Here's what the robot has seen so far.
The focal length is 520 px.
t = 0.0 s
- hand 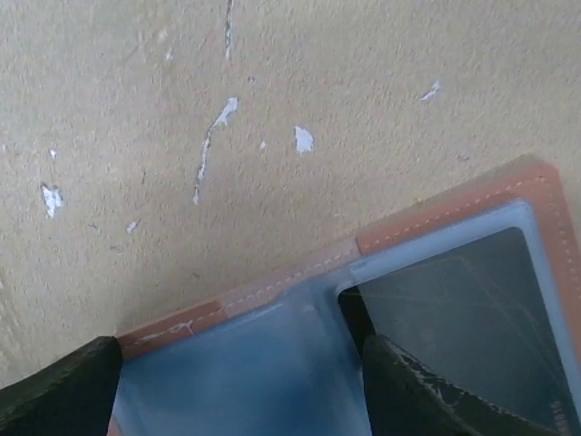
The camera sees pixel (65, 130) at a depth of 13.8 cm.
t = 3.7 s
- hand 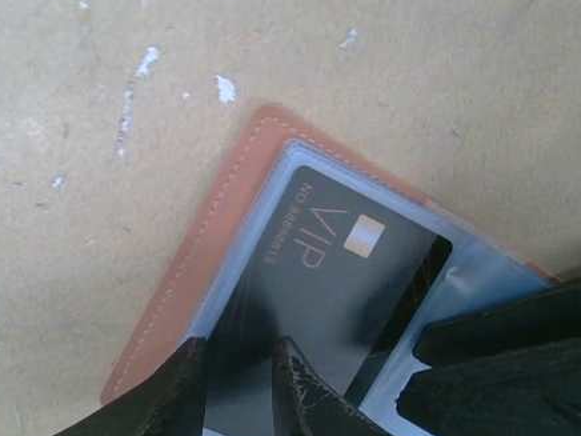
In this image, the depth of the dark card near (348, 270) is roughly 15.4 cm.
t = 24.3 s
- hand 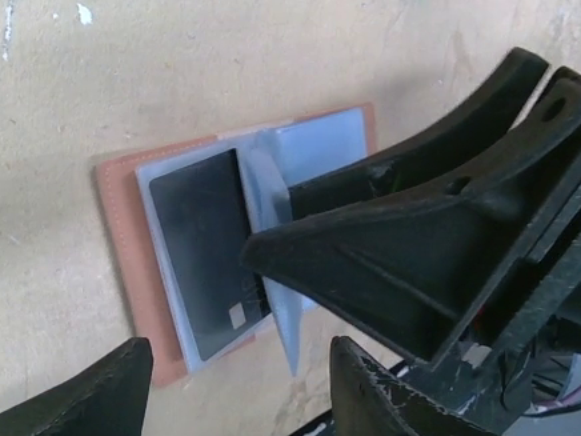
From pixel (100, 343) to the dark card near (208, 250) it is 6.2 cm.
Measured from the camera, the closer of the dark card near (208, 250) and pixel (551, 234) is pixel (551, 234).
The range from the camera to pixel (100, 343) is 21.3 cm.
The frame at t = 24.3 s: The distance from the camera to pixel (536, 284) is 16.5 cm.
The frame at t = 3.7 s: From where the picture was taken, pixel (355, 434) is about 7.6 cm away.
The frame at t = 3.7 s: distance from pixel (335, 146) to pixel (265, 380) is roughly 7.4 cm
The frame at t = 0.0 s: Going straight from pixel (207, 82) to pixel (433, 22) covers 6.2 cm.
